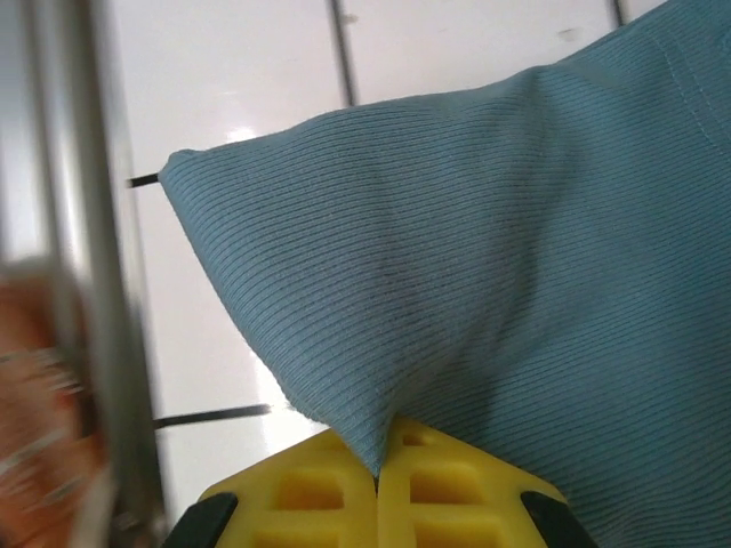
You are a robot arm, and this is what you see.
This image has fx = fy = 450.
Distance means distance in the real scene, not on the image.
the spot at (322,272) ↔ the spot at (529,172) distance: 7.2 centimeters
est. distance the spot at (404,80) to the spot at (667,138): 9.1 centimeters
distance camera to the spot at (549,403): 11.0 centimeters
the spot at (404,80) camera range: 17.0 centimeters
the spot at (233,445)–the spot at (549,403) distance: 12.2 centimeters
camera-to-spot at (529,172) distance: 12.3 centimeters
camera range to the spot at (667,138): 13.8 centimeters
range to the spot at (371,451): 7.6 centimeters
